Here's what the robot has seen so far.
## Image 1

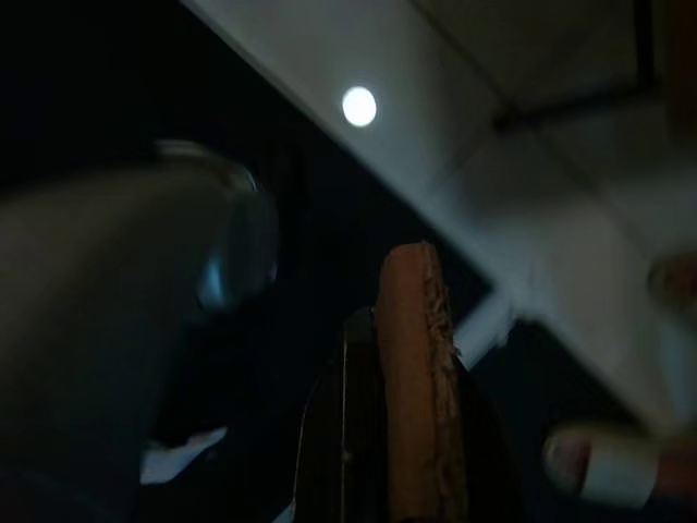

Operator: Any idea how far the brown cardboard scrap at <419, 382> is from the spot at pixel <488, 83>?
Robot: 27 inches
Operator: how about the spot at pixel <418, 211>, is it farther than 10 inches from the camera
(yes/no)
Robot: yes
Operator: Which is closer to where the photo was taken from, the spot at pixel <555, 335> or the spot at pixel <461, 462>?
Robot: the spot at pixel <461, 462>
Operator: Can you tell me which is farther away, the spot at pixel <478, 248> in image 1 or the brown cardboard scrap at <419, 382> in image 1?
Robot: the spot at pixel <478, 248> in image 1
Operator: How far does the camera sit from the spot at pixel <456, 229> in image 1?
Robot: 27 inches
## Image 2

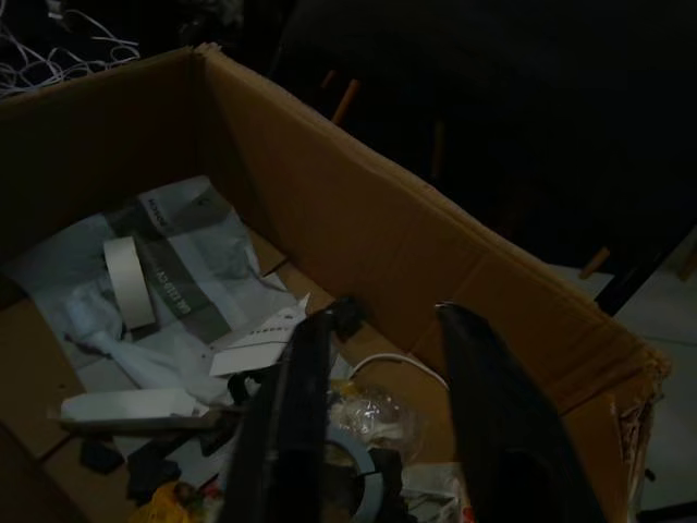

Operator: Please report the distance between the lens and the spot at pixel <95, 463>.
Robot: 9 inches
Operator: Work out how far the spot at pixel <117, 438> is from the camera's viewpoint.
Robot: 10 inches
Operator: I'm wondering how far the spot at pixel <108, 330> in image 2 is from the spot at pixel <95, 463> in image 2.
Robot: 3 inches
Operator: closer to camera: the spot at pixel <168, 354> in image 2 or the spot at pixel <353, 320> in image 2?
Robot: the spot at pixel <168, 354> in image 2
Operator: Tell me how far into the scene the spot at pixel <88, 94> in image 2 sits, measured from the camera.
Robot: 11 inches
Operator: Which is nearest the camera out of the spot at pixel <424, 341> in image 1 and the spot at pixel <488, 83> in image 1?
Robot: the spot at pixel <424, 341> in image 1
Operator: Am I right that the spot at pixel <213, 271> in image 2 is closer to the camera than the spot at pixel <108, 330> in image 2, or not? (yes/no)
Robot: no
